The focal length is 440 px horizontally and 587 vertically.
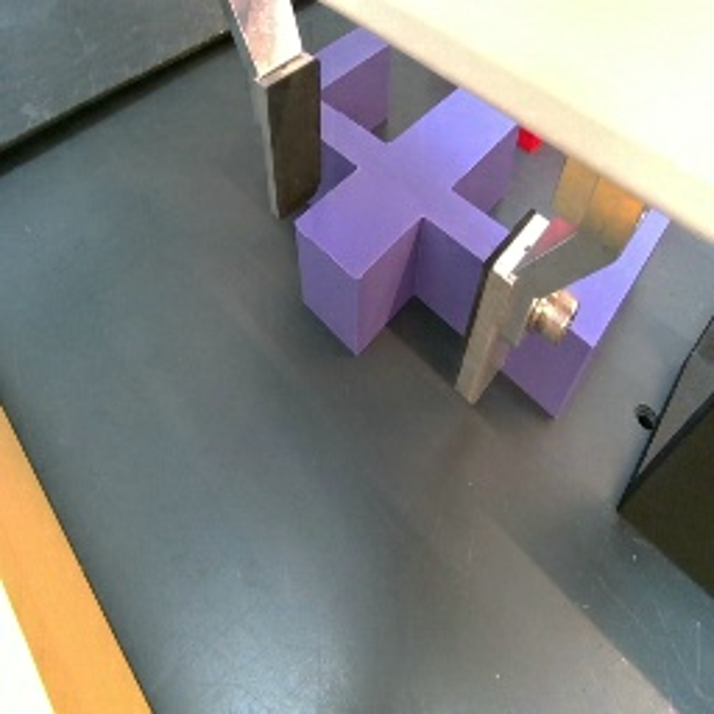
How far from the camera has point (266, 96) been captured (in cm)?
13.9

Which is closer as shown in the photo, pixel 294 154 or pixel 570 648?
pixel 570 648

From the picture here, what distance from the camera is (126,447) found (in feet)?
0.471

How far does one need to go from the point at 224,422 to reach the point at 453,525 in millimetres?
79

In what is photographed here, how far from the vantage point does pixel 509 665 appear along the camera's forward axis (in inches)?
4.49

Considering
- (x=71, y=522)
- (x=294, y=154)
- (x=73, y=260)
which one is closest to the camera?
(x=71, y=522)

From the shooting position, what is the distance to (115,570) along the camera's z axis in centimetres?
12.5

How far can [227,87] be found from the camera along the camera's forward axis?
249 millimetres

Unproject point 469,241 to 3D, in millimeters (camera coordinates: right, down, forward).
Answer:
(40, -30, 145)

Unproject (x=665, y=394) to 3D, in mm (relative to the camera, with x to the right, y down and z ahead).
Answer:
(112, 9, 153)

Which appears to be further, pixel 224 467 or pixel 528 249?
pixel 224 467

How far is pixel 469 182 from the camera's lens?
0.168 metres

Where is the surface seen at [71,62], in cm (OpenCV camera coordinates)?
(-14.3, -11.5, 22.2)

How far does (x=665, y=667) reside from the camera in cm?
11.4

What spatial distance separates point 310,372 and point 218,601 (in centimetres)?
6.4

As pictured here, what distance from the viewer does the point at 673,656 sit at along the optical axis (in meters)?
0.115

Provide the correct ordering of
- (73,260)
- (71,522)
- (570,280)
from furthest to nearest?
(73,260)
(71,522)
(570,280)

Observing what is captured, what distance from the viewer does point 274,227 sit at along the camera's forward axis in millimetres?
194

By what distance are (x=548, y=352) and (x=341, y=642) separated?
0.090 metres

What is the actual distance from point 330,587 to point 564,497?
0.075 metres

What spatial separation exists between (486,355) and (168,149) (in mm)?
181

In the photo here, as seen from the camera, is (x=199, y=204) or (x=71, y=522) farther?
(x=199, y=204)

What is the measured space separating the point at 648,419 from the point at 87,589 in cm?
18.0
